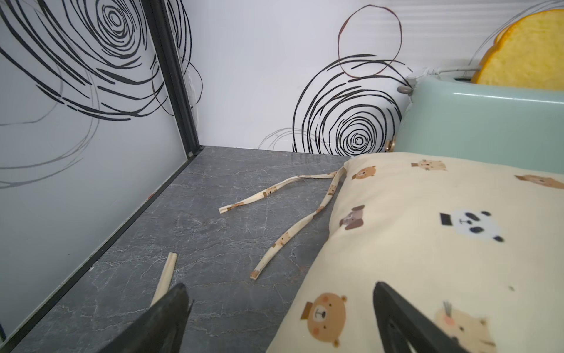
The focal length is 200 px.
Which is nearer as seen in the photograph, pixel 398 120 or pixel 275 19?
pixel 275 19

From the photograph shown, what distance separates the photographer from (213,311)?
0.196 meters

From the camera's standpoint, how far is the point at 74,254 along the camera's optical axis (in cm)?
27.4

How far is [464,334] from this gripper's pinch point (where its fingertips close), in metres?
0.092

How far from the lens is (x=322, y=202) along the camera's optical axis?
1.030 ft

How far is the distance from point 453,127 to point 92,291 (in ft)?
1.562

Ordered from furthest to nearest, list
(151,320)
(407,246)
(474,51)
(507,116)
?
(474,51) → (507,116) → (407,246) → (151,320)

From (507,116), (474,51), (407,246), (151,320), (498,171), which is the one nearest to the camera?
(151,320)

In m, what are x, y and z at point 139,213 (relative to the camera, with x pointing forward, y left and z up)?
(0.316, 0.227, -0.056)

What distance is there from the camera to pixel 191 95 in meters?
0.466

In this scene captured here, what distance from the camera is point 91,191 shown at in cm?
29.4

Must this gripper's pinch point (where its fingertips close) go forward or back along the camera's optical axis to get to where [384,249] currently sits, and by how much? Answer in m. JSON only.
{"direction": "forward", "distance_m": 0.041}

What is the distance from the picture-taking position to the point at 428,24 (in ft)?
1.113

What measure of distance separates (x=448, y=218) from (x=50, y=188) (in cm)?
43.2

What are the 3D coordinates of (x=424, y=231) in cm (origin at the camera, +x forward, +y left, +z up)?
(14.4, -10.5, -3.8)

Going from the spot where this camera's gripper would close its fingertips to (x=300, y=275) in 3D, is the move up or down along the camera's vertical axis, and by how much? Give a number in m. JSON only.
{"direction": "down", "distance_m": 0.055}

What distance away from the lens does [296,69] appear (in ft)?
1.330

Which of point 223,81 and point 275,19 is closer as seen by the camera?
point 275,19

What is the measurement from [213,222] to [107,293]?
0.128 m

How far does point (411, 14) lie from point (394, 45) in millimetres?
45

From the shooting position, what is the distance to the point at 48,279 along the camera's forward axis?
24.8 cm

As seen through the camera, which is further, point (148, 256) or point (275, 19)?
point (275, 19)

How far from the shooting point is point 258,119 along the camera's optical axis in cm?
46.7

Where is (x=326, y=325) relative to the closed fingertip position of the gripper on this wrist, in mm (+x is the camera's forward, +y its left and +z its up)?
(15, -26, -28)

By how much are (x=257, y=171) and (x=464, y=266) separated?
1.039ft

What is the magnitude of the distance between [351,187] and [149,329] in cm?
19.5

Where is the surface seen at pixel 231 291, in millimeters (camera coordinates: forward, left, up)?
(211, 53, -115)
